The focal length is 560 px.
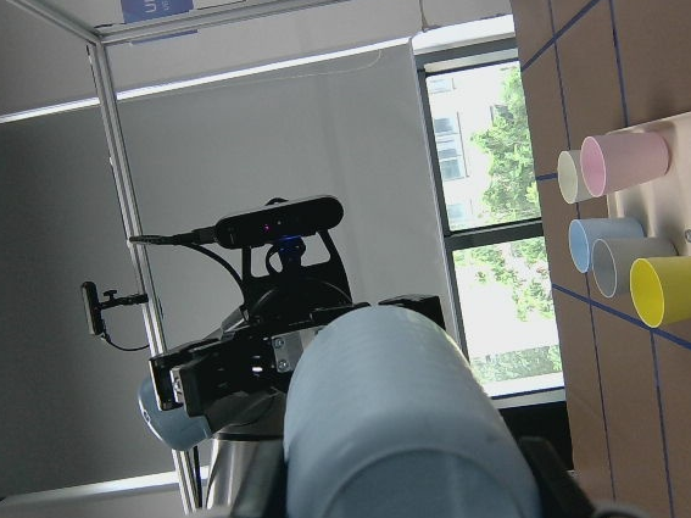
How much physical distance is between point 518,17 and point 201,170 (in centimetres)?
159.2

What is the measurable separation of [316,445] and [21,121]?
267.8 cm

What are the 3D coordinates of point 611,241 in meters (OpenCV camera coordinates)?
(0.337, -0.022, 0.704)

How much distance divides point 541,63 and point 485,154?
1430mm

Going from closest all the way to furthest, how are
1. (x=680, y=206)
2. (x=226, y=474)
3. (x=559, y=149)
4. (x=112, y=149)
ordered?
(x=226, y=474)
(x=680, y=206)
(x=559, y=149)
(x=112, y=149)

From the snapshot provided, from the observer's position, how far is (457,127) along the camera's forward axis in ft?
8.18

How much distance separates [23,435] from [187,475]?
5.582 ft

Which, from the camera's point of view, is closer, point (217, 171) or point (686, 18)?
point (686, 18)

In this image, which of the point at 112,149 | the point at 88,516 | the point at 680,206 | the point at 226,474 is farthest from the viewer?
the point at 88,516

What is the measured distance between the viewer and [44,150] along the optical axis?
237.0 centimetres

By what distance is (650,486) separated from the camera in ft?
3.00

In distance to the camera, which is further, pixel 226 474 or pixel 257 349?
pixel 226 474

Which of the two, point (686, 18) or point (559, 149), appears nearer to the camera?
point (686, 18)

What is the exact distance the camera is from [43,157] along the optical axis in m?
2.38

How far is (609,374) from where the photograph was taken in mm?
1013

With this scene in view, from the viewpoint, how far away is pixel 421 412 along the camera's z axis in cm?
11.7

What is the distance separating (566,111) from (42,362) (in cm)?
237.0

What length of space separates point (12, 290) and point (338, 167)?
1.49m

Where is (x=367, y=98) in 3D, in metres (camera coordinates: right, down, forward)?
(0.092, -0.672, 2.351)

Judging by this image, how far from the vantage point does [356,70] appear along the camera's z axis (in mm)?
2342

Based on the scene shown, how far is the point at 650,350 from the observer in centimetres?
82.6

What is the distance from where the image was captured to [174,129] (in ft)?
7.94

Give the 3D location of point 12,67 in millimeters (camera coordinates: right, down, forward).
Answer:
(-1356, -781, 2331)
